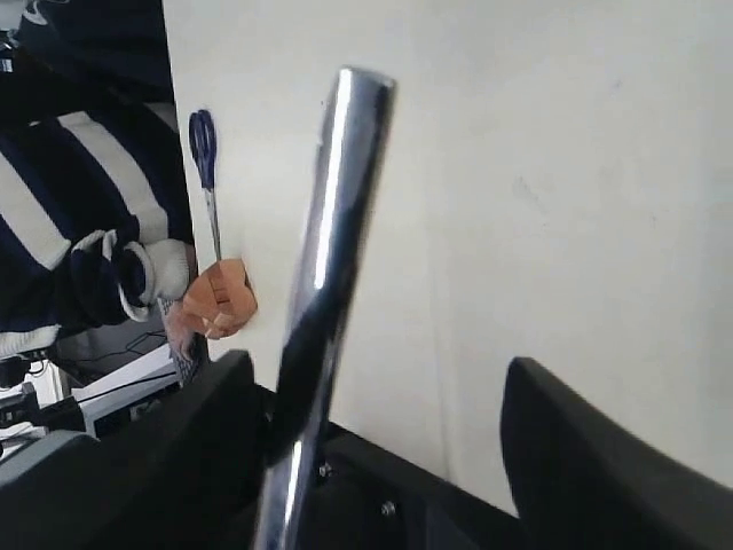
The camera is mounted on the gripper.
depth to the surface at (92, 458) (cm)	7.4
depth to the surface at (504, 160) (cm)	26.9
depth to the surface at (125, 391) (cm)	185.0
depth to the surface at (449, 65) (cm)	29.0
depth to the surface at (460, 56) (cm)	28.3
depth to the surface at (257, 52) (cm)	46.4
